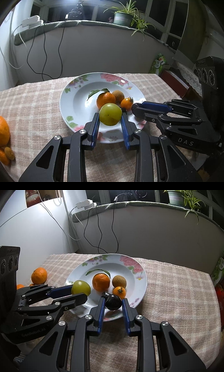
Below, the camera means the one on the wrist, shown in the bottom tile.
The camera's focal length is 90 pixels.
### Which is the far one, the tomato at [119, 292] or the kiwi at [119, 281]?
the kiwi

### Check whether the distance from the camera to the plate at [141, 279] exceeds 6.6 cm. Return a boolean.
true

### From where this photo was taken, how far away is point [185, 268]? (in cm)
19.0 cm

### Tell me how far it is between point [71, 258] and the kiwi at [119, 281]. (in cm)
26.1 cm

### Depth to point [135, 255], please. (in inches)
21.6 in

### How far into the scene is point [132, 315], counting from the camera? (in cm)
8.1 cm

